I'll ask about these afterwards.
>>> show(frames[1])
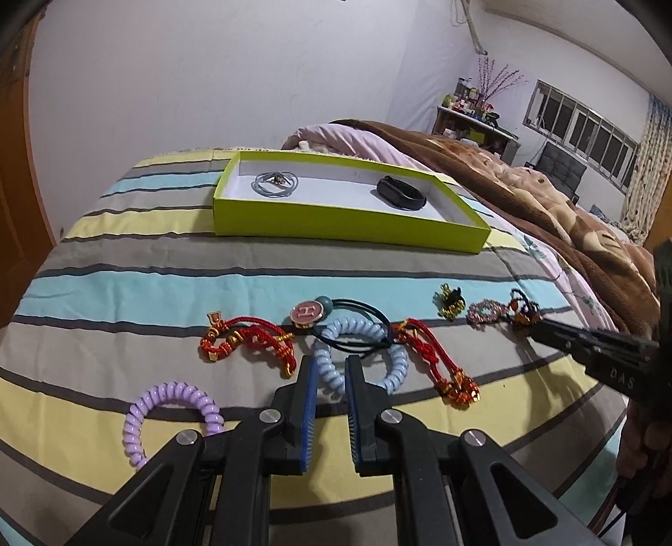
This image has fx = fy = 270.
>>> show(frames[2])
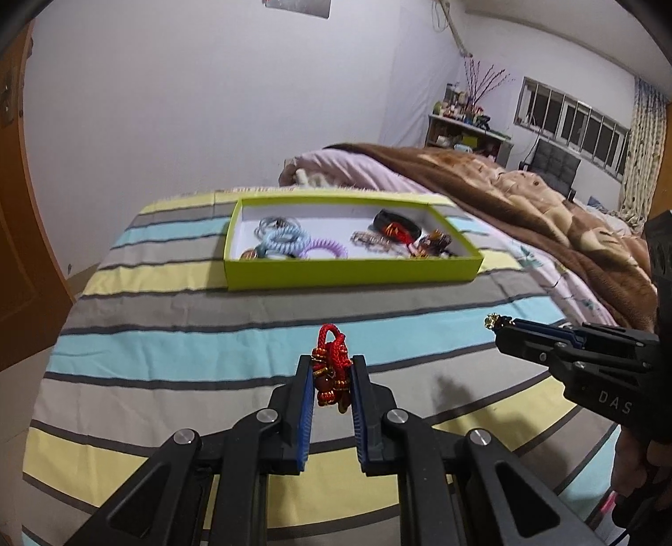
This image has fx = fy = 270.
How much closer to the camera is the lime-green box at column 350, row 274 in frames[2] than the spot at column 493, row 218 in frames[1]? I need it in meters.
0.134 metres
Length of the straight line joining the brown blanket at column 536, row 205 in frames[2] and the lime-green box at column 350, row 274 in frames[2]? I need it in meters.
Approximately 0.859 metres
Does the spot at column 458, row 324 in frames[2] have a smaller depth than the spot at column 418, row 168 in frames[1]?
Yes
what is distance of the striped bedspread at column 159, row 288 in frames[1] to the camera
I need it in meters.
Approximately 0.161 metres
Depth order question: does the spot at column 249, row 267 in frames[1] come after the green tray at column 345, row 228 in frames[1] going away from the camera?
No
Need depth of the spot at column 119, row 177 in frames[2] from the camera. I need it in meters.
Approximately 0.834 metres
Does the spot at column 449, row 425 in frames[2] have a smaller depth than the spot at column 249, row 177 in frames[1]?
Yes
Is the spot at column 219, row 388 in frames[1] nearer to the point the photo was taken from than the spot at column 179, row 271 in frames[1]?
Yes
